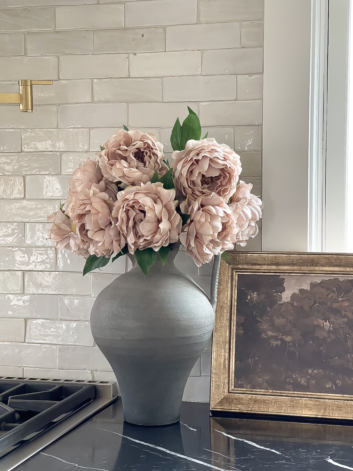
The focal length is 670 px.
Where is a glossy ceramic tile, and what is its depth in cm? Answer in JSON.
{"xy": [59, 332], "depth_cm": 175.4}
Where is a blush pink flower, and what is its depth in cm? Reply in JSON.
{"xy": [208, 228], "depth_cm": 136.4}
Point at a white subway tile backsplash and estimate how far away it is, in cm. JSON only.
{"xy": [203, 36], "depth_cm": 166.4}
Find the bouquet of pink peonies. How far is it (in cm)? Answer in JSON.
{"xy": [156, 200], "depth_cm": 135.1}
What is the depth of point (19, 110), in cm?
176.9
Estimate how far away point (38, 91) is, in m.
1.751
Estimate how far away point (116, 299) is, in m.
1.429
